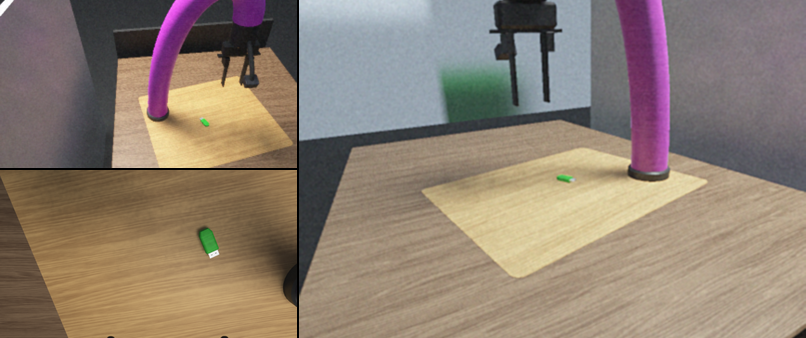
camera to point (x=118, y=237) distance pls
Measure in metres.
0.258 m
camera to the plug @ (x=208, y=242) distance pls
Measure in metres.
0.251 m
camera to point (x=56, y=277) distance pls
Measure in metres.
0.277 m
camera to point (x=281, y=303) distance pls
Measure in metres.
0.295 m
camera to point (x=6, y=219) distance pls
Measure in metres.
0.249 m
camera to point (x=21, y=182) distance pls
Measure in metres.
0.234 m
Between point (x=212, y=295) and point (x=191, y=219), what's closest to the camera?
Point (x=191, y=219)
Roughly how far is point (x=212, y=295) from the plug @ (x=208, y=242) in the actual scene? Measure in metres.
0.093 m
